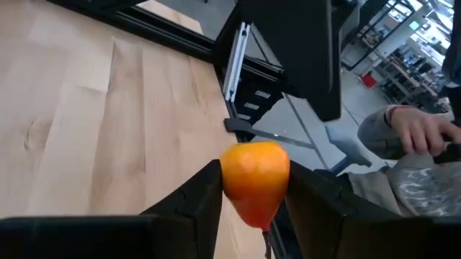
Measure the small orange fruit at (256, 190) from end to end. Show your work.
Actual size ≈ 3.7 cm
Edges: (253, 142), (260, 228)
Size in pixels = √((260 - 253)² + (228 - 142)²) = 86 px
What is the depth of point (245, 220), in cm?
10.1
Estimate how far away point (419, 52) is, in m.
4.021
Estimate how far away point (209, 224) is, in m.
0.076
